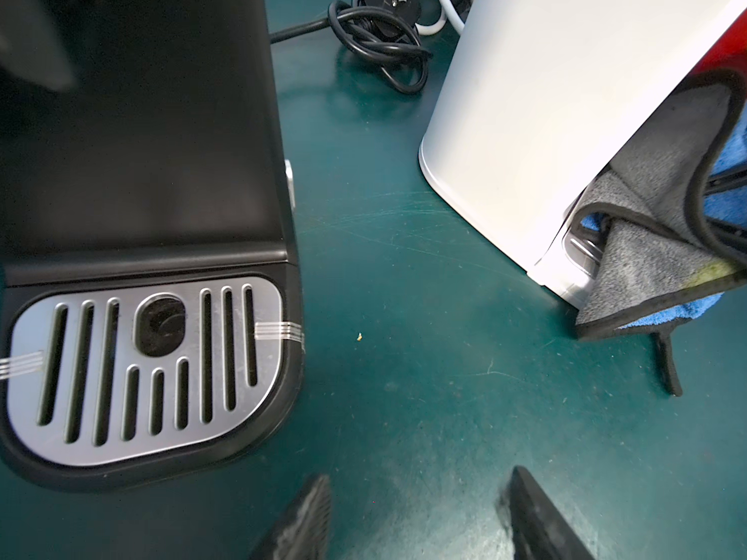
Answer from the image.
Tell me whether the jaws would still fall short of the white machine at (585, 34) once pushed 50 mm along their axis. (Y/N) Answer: Y.
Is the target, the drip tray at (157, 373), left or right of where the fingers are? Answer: Left.
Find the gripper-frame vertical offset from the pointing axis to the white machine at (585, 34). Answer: Up 105 mm.
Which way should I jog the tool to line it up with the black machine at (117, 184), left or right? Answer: Left.
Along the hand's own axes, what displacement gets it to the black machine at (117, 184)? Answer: Left 113 mm, up 57 mm, forward 64 mm.
